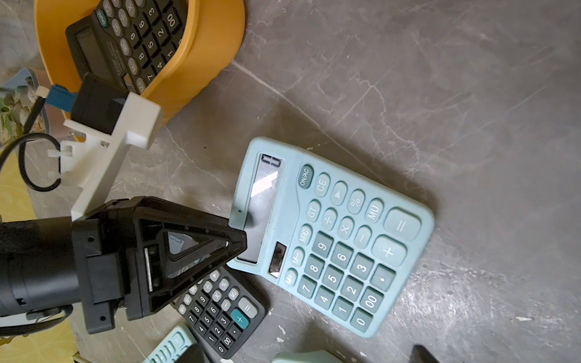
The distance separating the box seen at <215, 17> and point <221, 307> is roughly 26.7 centimetres.
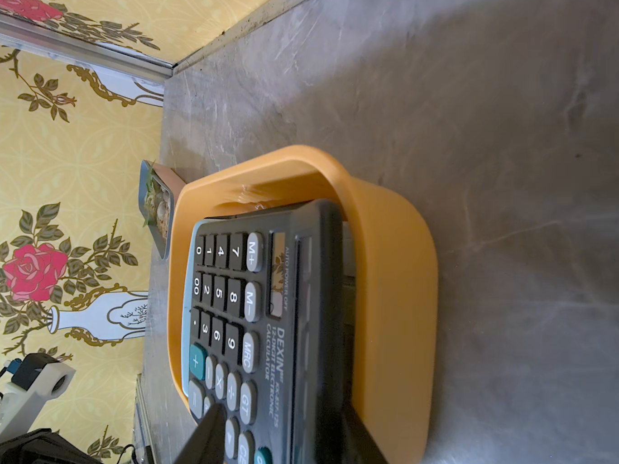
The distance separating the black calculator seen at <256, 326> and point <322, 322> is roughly 3.9 centimetres.
